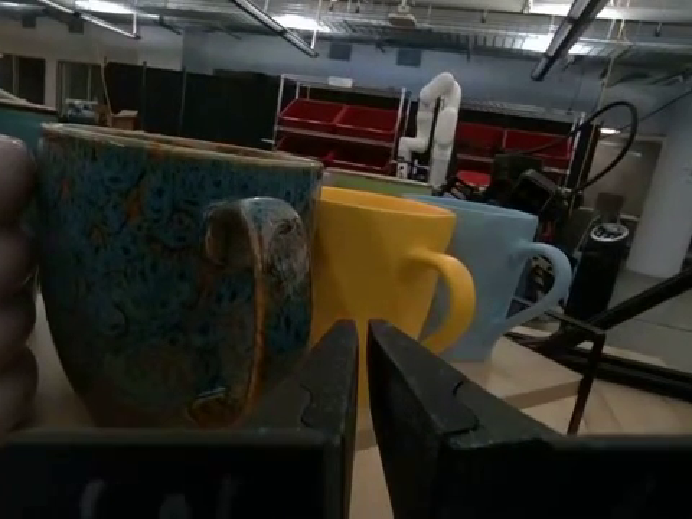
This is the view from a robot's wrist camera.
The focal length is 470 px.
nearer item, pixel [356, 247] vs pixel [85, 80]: Pixel [356, 247]
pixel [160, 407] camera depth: 147 mm
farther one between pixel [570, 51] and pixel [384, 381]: Pixel [570, 51]
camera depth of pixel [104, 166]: 127 mm
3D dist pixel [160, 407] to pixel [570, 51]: 5811 mm
